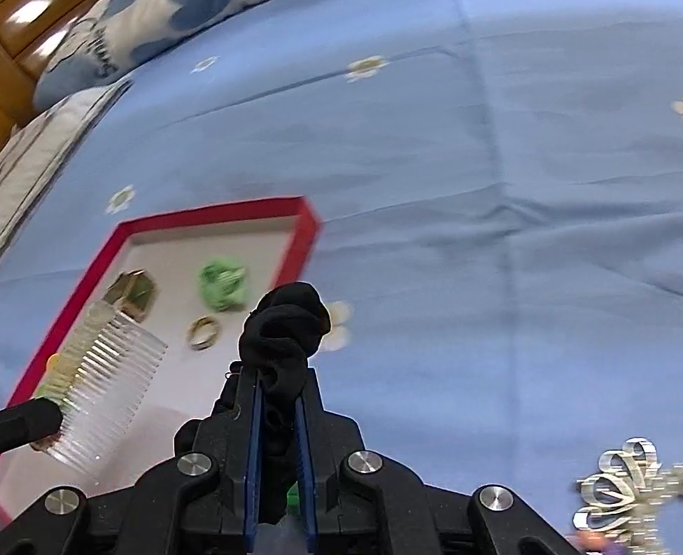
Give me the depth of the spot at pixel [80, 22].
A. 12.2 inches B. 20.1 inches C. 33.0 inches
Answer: C. 33.0 inches
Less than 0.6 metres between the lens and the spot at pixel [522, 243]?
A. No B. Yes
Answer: B. Yes
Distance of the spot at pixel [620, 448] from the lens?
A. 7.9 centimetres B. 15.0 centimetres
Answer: B. 15.0 centimetres
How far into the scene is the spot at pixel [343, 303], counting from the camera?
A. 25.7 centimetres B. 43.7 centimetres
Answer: A. 25.7 centimetres
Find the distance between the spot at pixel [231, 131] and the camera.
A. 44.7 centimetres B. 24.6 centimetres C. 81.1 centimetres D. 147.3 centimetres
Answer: A. 44.7 centimetres
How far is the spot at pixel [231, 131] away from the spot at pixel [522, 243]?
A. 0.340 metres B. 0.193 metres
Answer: A. 0.340 metres
